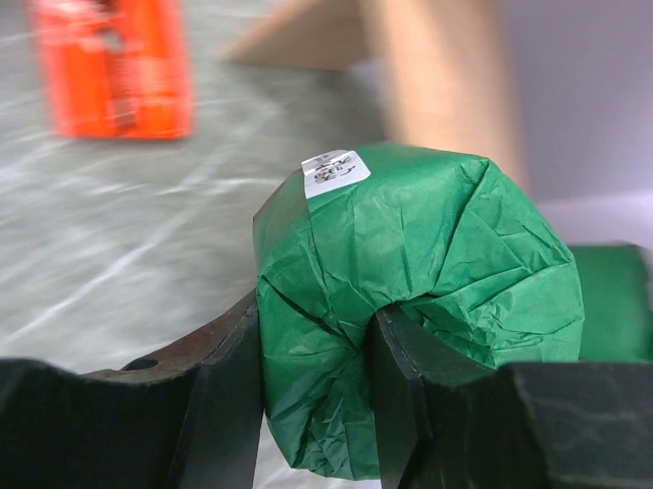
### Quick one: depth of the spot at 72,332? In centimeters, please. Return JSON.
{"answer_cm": 32.0}

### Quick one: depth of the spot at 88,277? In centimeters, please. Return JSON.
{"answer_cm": 32.9}

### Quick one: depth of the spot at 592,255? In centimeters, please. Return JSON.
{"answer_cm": 31.2}

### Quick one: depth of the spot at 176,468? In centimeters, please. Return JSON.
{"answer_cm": 6.3}

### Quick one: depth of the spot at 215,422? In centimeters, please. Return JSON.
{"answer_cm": 7.3}

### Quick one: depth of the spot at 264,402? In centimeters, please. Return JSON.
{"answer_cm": 12.0}

